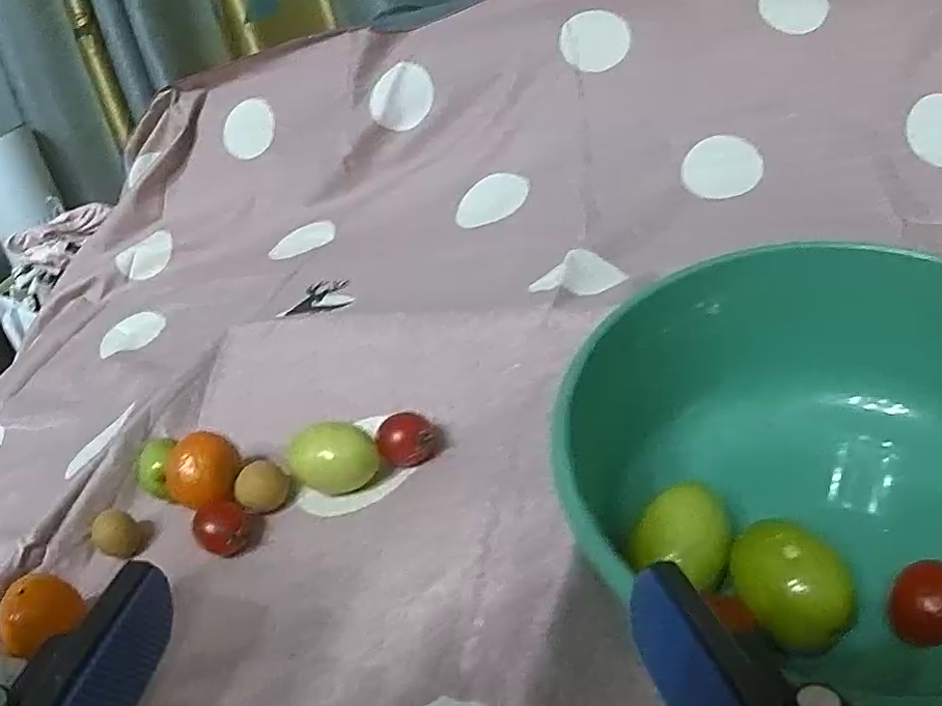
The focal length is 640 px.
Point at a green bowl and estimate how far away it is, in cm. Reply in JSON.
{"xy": [891, 400], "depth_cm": 21.8}
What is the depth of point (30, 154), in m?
1.08
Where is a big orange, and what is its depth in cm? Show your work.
Position in the image: (205, 461)
Endpoints: (189, 507), (214, 432)
Size in the image = √((214 - 189)² + (507 - 432)²) = 79 px
True size ≈ 4.1 cm
Depth = focal length · true size / size in the image = 640 · 4.1 / 79 = 33.2 cm
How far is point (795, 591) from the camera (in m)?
0.16
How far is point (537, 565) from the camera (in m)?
0.21
